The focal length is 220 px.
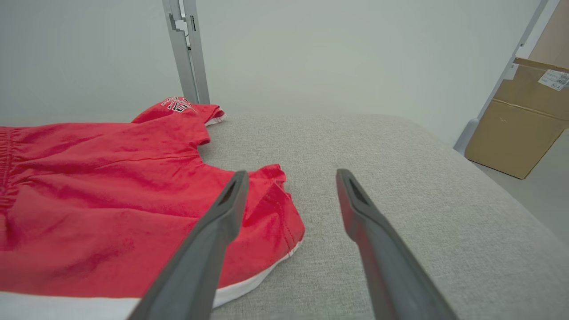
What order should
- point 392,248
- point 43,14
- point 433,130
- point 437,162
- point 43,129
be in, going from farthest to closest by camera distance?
point 433,130 > point 43,14 > point 437,162 > point 43,129 > point 392,248

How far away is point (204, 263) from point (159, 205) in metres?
0.165

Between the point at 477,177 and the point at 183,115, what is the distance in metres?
0.411

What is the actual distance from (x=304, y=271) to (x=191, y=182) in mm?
144

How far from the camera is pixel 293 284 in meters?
0.169

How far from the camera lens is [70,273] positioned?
0.474 ft

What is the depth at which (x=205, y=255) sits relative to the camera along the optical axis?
67 millimetres

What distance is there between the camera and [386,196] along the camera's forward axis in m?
0.251

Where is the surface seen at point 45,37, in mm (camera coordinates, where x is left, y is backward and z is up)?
(635, -544, 324)

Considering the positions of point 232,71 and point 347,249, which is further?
point 232,71

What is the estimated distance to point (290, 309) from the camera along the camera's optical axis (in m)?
0.157

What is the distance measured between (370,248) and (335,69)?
2.235ft

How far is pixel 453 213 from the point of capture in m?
0.240

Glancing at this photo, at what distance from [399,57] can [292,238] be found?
709 millimetres

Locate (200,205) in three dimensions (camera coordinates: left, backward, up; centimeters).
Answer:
(7.8, -20.4, -4.3)

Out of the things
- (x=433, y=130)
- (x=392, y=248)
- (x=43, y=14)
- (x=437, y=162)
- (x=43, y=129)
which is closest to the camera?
(x=392, y=248)

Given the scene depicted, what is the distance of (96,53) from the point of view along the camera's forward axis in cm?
58.2

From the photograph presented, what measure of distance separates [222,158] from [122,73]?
0.568 m

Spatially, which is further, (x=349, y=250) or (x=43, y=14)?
(x=43, y=14)

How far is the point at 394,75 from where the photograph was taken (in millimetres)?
692

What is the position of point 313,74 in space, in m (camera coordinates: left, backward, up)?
(-0.090, -0.669, 0.260)

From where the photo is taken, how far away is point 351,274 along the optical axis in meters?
0.178

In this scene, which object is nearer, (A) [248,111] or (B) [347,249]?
(B) [347,249]
